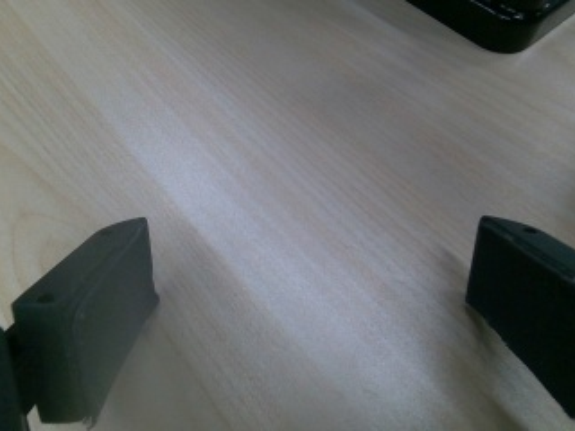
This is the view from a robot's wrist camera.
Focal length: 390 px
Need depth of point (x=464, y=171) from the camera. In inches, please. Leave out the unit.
4.7
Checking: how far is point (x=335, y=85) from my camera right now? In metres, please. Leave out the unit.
0.138
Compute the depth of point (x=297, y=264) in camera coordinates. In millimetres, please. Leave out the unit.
106
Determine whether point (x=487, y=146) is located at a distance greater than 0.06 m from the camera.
yes
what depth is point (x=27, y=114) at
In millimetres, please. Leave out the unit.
130
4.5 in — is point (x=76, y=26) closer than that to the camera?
no
